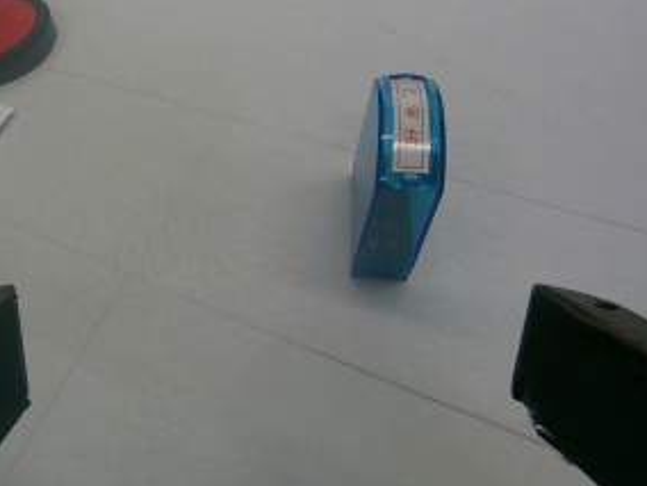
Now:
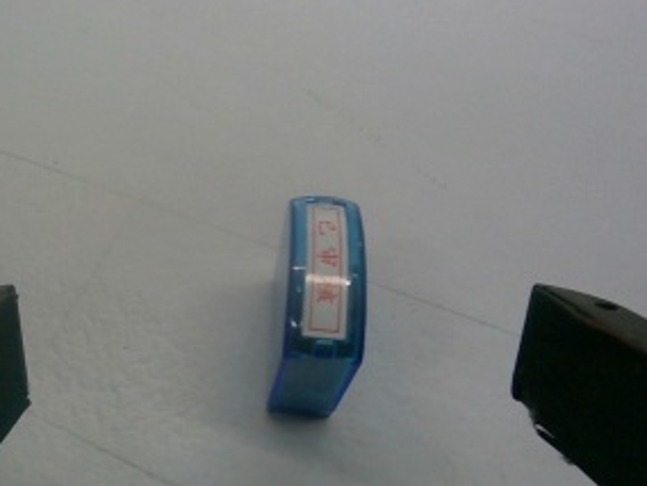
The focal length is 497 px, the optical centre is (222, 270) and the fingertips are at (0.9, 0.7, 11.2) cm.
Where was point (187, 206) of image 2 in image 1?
[272, 120]
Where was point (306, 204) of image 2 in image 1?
[389, 79]
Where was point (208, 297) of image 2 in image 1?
[294, 191]
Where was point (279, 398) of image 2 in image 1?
[364, 254]
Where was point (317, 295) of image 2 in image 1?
[403, 140]
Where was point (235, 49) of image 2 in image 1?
out of view
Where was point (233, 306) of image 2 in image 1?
[317, 197]
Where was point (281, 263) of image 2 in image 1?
[368, 138]
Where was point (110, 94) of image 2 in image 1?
[197, 34]
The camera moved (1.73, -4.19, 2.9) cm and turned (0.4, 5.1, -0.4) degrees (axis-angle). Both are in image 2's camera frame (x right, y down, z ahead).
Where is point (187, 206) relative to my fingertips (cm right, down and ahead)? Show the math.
Match in image 1: (272, 120)
Lens distortion: small
With the camera's turn undone = (272, 120) rotated by (-0.4, -5.1, 0.4) degrees = (229, 125)
Shift in y = 125 - 206 = -81 px
Pixels from centre = 125 - 270 = -145 px
Depth = (focal length * move down - pixels from centre * move ahead) / shift = (497 * (-4.19) - (-145) * 2.9) / (-81) = (-2082.43 - (-420.5)) / (-81) = -1661.93 / (-81) = 20.5 cm
Right of the camera = (x - centre x) * depth / focal length = (187 - 222) * 20.5 / 497 = -1.4 cm
Down from the camera = (y - centre y) * depth / focal length = (206 - 270) * 20.5 / 497 = -2.6 cm
From the fingertips = (right, down, depth) - fingertips = (-1.4, -2.6, 20.5) - (0.9, 0.7, 11.2) = (-2.3, -3.3, 9.3) cm
Would closing now pinch that exact spot? no
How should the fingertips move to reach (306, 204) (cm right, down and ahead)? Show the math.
Match in image 1: (389, 79)
Lens distortion: small
With the camera's turn undone = (389, 79) rotated by (-0.4, -5.1, 0.4) degrees = (342, 89)
Shift in y = 89 - 204 = -115 px
Pixels from centre = 89 - 270 = -181 px
Depth = (focal length * move down - pixels from centre * move ahead) / shift = (497 * (-4.19) - (-181) * 2.9) / (-115) = (-2082.43 - (-524.9)) / (-115) = -1557.53 / (-115) = 13.5 cm
Right of the camera = (x - centre x) * depth / focal length = (306 - 222) * 13.5 / 497 = 2.3 cm
Down from the camera = (y - centre y) * depth / focal length = (204 - 270) * 13.5 / 497 = -1.8 cm
From the fingertips = (right, down, depth) - fingertips = (2.3, -1.8, 13.5) - (0.9, 0.7, 11.2) = (1.4, -2.5, 2.3) cm
Would closing now pinch that exact spot? no
